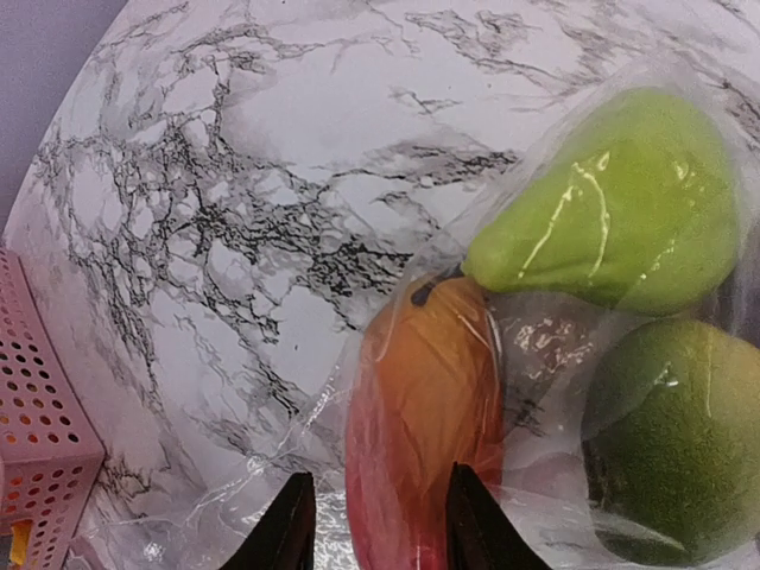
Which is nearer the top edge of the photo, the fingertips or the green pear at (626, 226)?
the green pear at (626, 226)
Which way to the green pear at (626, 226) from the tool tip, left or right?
right
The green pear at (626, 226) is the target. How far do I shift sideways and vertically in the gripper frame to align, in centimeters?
right by 6.5; up by 5.9
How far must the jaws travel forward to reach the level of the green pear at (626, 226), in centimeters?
2.8
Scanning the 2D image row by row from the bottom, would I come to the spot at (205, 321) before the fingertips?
no
